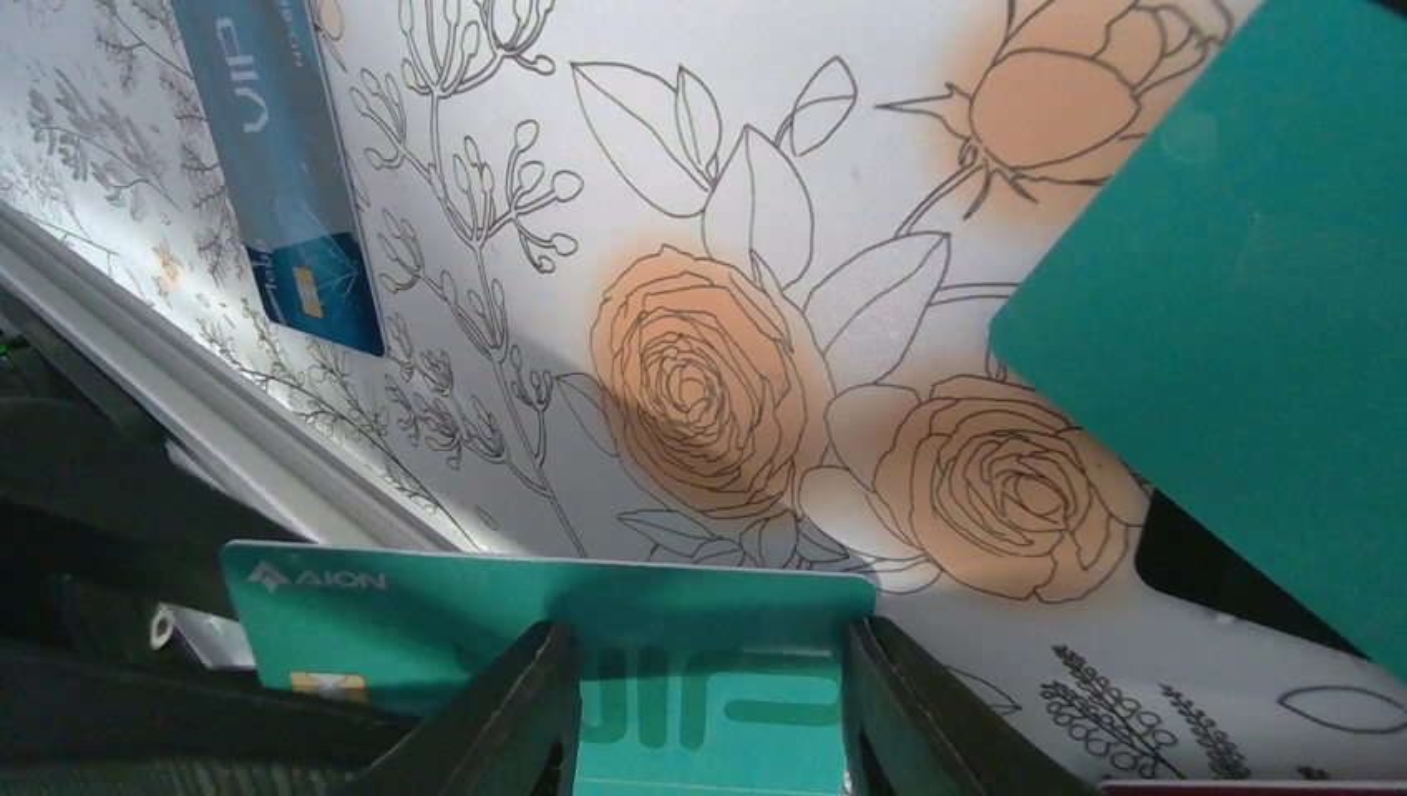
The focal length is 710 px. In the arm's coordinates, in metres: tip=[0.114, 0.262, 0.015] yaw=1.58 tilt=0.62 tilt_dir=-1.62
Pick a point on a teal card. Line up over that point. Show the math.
Teal card: at (374, 622)
Spot straight below the gripper: (735, 643)
Gap right in the picture ≈ -0.041 m
Gap up in the picture ≈ 0.003 m
Picture right, in the arm's axes = (cos(yaw), sin(yaw)) = (cos(1.58), sin(1.58)) = (-0.009, 1.000)
Picture up, in the arm's axes = (-sin(yaw), cos(yaw)) = (-1.000, -0.009)
Move = gap right × picture right + gap up × picture up = -0.041 × (-0.009, 1.000) + 0.003 × (-1.000, -0.009) = (-0.003, -0.041) m
New position = tip + move = (0.114, 0.262) + (-0.003, -0.041) = (0.111, 0.221) m
Length of the move = √((-0.003)² + (-0.041)²) = 0.041 m
Already lined up (within 0.02 m)? 0.041 ≥ 0.02, so no
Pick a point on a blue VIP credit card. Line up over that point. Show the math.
Blue VIP credit card: at (251, 42)
Spot straight below the gripper: (735, 643)
Gap right in the picture ≈ -0.114 m
Gap up in the picture ≈ 0.081 m
Picture right, in the arm's axes = (cos(yaw), sin(yaw)) = (cos(1.58), sin(1.58)) = (-0.009, 1.000)
Picture up, in the arm's axes = (-sin(yaw), cos(yaw)) = (-1.000, -0.009)
Move = gap right × picture right + gap up × picture up = -0.114 × (-0.009, 1.000) + 0.081 × (-1.000, -0.009) = (-0.080, -0.115) m
New position = tip + move = (0.114, 0.262) + (-0.080, -0.115) = (0.034, 0.147) m
Length of the move = √((-0.080)² + (-0.115)²) = 0.140 m
Already lined up (within 0.02 m)? 0.140 ≥ 0.02, so no
